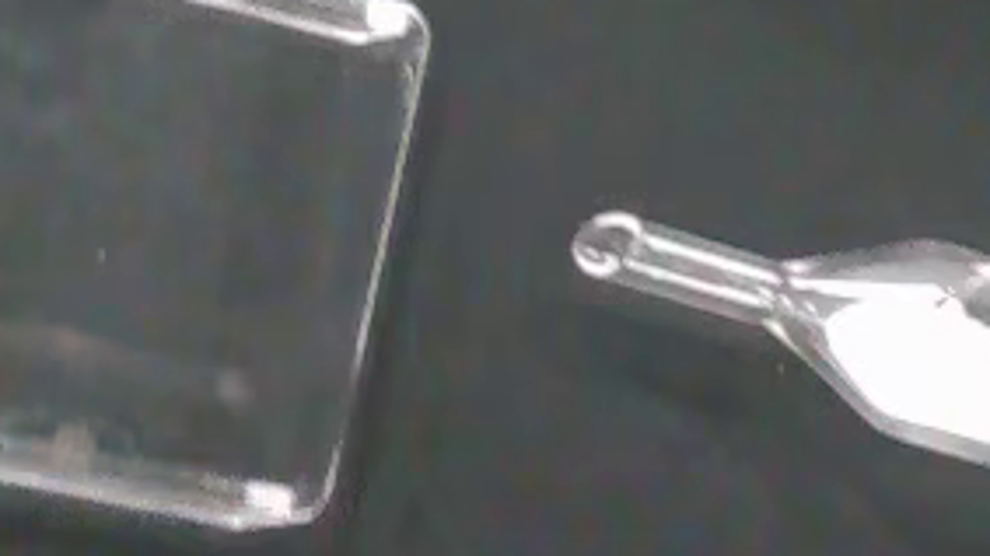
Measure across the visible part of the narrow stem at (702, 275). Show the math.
Physical span ≈ 3.8 cm
Endpoints: (579, 237), (783, 301)
Span in pixels = √((783 − 579)² + (301 − 237)²) = 214 px
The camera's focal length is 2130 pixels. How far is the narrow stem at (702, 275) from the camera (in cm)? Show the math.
Depth = focal length × physical span / span in pixels = 2130 × 3.8 / 214 = 37.8 cm
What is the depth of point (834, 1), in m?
0.423
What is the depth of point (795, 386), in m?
0.379
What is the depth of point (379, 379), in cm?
35.6
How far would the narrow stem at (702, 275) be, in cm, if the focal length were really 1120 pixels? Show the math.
Depth = focal length × physical span / span in pixels = 1120 × 3.8 / 214 = 19.9 cm
